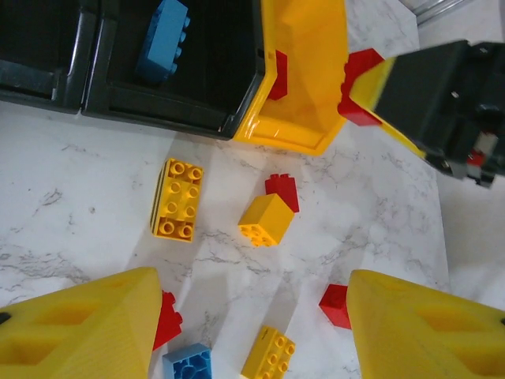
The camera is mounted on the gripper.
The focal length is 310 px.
- width of the yellow-orange lego at (179, 181) in scene: 3.4 centimetres
- the yellow-orange lego at (179, 181) tip-to-tip length: 6.2 centimetres
- more remote of the yellow bin at (308, 31) and the light blue lego at (188, 362): the yellow bin
- the yellow-orange lego at (179, 181) depth: 24.8 centimetres
